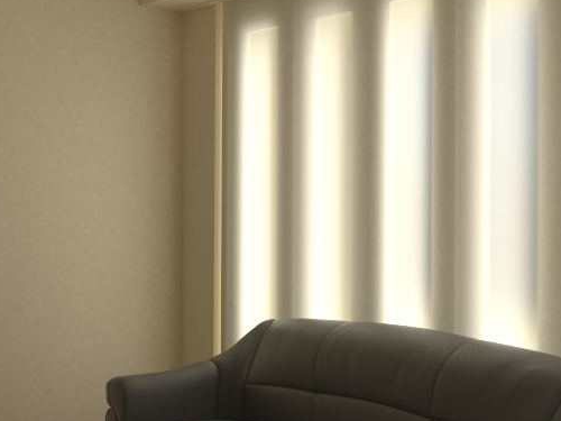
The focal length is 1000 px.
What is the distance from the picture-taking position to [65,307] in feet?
18.2

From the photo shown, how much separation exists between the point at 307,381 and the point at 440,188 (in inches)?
40.6

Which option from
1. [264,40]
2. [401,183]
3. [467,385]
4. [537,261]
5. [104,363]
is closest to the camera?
[467,385]

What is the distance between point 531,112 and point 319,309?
1567 millimetres

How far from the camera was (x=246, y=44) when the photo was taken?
215 inches

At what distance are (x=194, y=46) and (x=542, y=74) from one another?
8.29ft

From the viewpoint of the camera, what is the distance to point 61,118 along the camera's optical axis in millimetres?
5504

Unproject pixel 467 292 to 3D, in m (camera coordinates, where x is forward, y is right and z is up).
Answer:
(4.25, 0.80, -0.35)

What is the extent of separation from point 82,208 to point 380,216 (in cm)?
184

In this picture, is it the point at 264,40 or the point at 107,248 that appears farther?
the point at 107,248

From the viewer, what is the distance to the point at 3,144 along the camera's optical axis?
5.30 metres

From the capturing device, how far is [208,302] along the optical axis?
19.0ft

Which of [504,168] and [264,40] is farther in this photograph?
[264,40]

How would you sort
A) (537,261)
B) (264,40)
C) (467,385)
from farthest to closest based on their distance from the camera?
(264,40)
(537,261)
(467,385)

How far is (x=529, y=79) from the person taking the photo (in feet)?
13.1

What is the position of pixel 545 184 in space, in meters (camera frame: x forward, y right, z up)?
(3.94, 1.05, 0.10)

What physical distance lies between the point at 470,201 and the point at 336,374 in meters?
0.93

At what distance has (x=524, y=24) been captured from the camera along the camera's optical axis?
402 centimetres

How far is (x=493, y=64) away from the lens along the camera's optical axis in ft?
13.6

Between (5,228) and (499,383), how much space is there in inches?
113

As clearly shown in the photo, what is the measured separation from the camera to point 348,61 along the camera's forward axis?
190 inches

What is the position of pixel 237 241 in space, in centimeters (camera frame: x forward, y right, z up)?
(554, -24, -17)

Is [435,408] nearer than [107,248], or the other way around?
[435,408]
